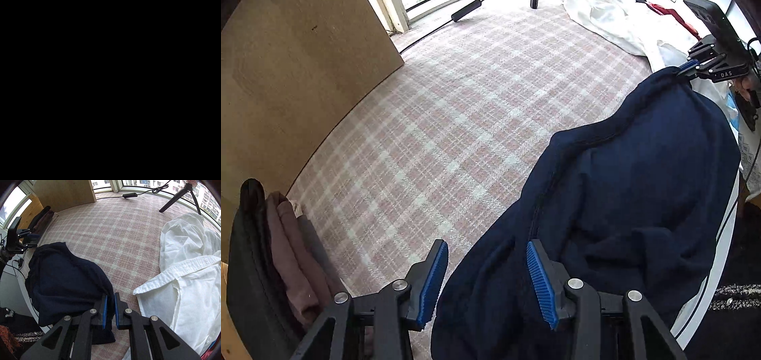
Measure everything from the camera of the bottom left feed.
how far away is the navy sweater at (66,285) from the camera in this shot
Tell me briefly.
The navy sweater at (66,285) appears at a camera distance of 172 mm.
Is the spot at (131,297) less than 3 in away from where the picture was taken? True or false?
false
